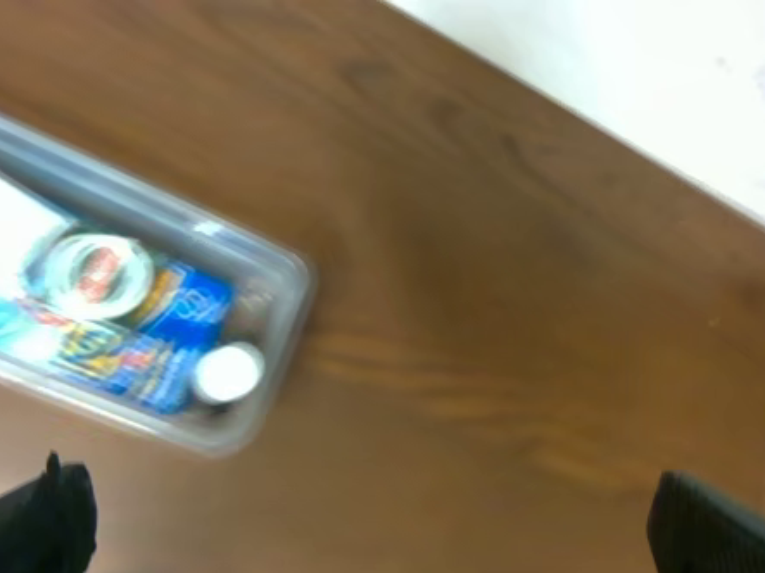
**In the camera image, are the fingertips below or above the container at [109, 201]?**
below

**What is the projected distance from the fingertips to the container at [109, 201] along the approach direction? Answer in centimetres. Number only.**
35.4

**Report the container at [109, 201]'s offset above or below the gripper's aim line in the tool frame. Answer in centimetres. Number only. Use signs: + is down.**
3.2

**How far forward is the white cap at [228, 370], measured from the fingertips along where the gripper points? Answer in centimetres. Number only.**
20.7

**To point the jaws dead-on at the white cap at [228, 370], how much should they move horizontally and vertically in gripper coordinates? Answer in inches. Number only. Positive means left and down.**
3.3, 3.8

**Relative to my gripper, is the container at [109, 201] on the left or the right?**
left

